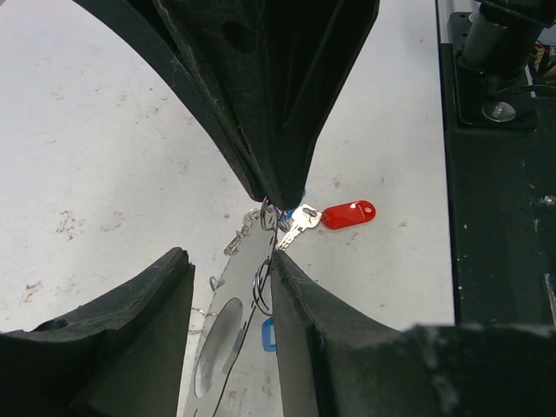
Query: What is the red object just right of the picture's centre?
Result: A key tag
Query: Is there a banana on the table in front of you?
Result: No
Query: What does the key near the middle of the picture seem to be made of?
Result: Metal
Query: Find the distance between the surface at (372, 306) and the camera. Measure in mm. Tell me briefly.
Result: Close to 299 mm.
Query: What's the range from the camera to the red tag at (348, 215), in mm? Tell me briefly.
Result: Somewhere near 340 mm.
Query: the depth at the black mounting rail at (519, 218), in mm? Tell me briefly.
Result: Maybe 335 mm.
